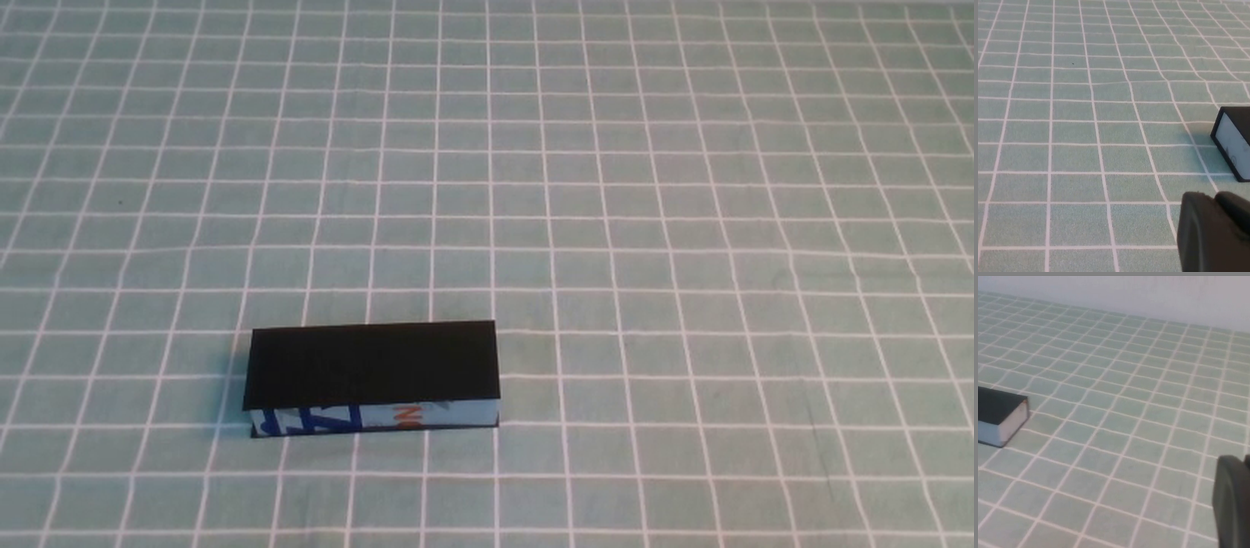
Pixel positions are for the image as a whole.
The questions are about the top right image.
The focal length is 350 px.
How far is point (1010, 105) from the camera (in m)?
0.396
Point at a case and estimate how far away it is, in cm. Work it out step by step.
Position in the image: (1239, 143)
Opposite edges: (1237, 106), (1237, 178)
Apparent span = 178 − 106 = 72 px
Real span ≈ 7.1 cm
Distance from the camera = focal length × real span ÷ apparent span = 350 × 7.1 ÷ 72 = 34.5 cm
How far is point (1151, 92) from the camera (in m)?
0.429
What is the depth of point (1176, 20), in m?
0.622
